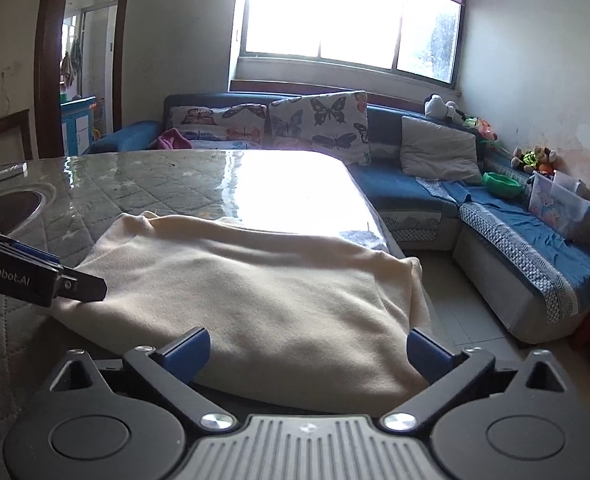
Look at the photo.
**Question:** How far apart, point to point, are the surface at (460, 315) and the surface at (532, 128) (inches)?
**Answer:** 59.2

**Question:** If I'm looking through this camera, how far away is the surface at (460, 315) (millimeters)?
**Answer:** 1181

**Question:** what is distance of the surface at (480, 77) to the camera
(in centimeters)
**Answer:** 211.3

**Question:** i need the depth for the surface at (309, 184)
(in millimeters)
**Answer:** 464

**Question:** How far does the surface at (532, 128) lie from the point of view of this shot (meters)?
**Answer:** 1.595

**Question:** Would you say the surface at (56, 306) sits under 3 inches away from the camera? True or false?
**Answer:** false

